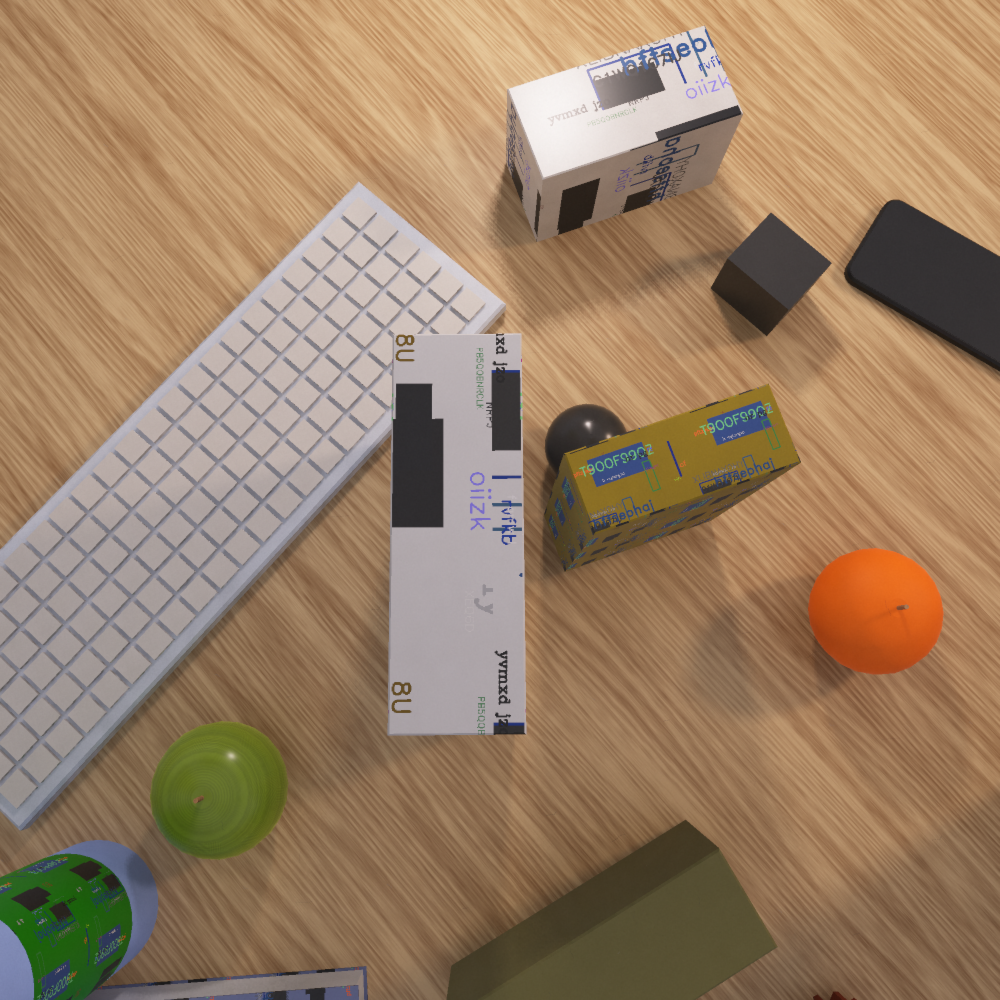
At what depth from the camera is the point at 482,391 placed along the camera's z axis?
404mm

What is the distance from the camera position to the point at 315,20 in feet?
2.130

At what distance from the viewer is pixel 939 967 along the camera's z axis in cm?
54.6

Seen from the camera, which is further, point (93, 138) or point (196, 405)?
point (93, 138)

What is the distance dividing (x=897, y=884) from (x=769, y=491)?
9.72 inches

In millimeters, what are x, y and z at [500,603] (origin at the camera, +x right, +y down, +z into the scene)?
(0, 43, 389)

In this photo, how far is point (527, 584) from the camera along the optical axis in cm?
58.3

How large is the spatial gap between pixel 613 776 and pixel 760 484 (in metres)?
0.215

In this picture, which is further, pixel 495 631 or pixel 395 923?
pixel 395 923

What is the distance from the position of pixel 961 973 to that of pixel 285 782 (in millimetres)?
411

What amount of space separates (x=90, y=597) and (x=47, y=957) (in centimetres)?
21.4

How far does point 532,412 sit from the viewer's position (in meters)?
0.602

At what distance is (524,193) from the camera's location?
1.986ft

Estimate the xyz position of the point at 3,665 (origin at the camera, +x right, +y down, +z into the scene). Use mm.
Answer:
(-298, 99, 557)

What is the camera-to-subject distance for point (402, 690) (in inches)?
15.06

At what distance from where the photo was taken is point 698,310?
0.614m

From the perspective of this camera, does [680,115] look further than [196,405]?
No
